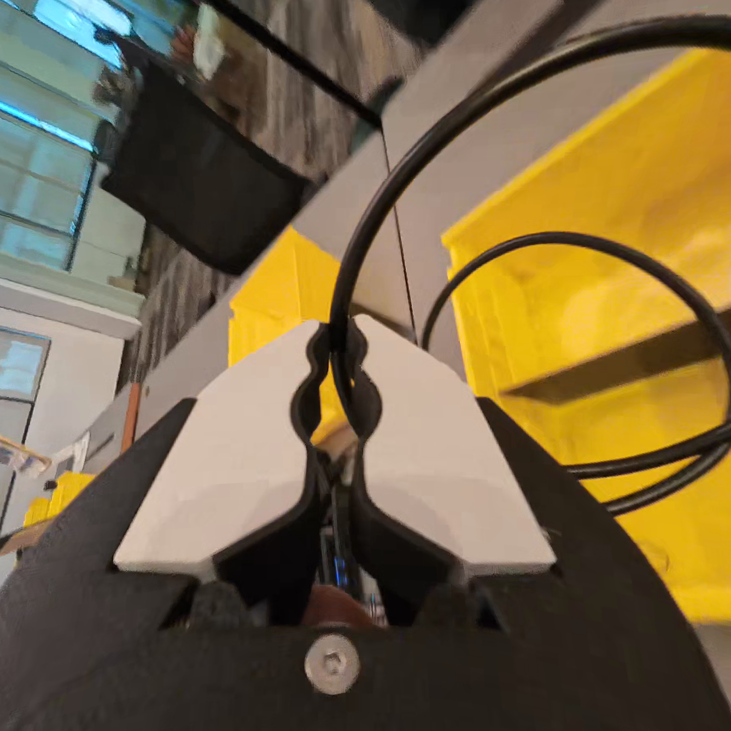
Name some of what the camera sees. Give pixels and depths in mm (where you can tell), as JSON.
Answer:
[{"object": "yellow bin", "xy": [697, 197], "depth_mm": 345}, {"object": "black cord", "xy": [550, 71]}]

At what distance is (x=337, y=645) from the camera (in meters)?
0.052

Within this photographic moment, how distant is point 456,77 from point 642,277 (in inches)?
15.70

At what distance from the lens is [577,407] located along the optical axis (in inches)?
14.80

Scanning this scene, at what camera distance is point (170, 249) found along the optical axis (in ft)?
15.177

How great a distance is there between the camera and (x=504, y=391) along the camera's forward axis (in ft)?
1.114

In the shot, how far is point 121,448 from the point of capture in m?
1.395

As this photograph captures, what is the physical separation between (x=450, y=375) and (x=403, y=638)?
0.060m

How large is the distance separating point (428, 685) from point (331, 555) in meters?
0.476

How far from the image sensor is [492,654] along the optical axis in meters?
0.052

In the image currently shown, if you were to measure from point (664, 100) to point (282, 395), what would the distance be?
1.089ft

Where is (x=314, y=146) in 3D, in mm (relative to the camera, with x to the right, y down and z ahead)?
(-302, -1260, 2466)

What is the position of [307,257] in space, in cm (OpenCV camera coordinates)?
(-8.9, -16.2, 64.4)

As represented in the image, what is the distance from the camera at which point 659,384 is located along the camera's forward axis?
1.104ft

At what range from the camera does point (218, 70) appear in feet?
11.109
